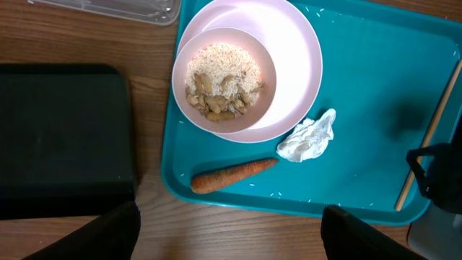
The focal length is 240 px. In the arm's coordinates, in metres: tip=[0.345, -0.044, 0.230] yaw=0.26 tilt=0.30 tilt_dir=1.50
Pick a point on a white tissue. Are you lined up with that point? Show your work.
White tissue: pixel (304, 145)
Going straight down, the gripper lands at: (215, 131)
Offset right in the image: about 0.122 m
Offset up in the image: about -0.025 m
Image right, in the arm's axes = (cos(yaw), sin(yaw)) = (cos(0.26), sin(0.26)) = (0.966, 0.257)
Image up, in the arm's axes = (-sin(yaw), cos(yaw)) = (-0.257, 0.966)
Move = offset right * image right + offset up * image up = 0.122 * (0.966, 0.257) + (-0.025) * (-0.257, 0.966) = (0.124, 0.007) m
Target = tip + move = (0.345, -0.044) + (0.124, 0.007) = (0.469, -0.037) m
Distance to move = sqrt(0.124^2 + 0.007^2) = 0.124 m
Lined up (within 0.02 m)? 0.124 >= 0.02, so no
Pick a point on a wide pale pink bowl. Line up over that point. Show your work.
Wide pale pink bowl: pixel (228, 35)
Going straight down, the gripper lands at: (215, 131)
Offset right in the image: about 0.016 m
Offset up in the image: about 0.111 m
Image right, in the arm's axes = (cos(yaw), sin(yaw)) = (cos(0.26), sin(0.26)) = (0.966, 0.257)
Image up, in the arm's axes = (-sin(yaw), cos(yaw)) = (-0.257, 0.966)
Move = offset right * image right + offset up * image up = 0.016 * (0.966, 0.257) + 0.111 * (-0.257, 0.966) = (-0.013, 0.111) m
Target = tip + move = (0.345, -0.044) + (-0.013, 0.111) = (0.332, 0.067) m
Distance to move = sqrt((-0.013)^2 + 0.111^2) = 0.112 m
Lined up already (within 0.02 m)? 0.112 >= 0.02, so no
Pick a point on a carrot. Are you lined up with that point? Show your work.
Carrot: pixel (207, 183)
Going straight down, the gripper lands at: (215, 131)
Offset right in the image: about -0.011 m
Offset up in the image: about -0.076 m
Image right, in the arm's axes = (cos(yaw), sin(yaw)) = (cos(0.26), sin(0.26)) = (0.966, 0.257)
Image up, in the arm's axes = (-sin(yaw), cos(yaw)) = (-0.257, 0.966)
Move = offset right * image right + offset up * image up = -0.011 * (0.966, 0.257) + (-0.076) * (-0.257, 0.966) = (0.009, -0.076) m
Target = tip + move = (0.345, -0.044) + (0.009, -0.076) = (0.354, -0.120) m
Distance to move = sqrt(0.009^2 + (-0.076)^2) = 0.077 m
Lined up (within 0.02 m)? 0.077 >= 0.02, so no
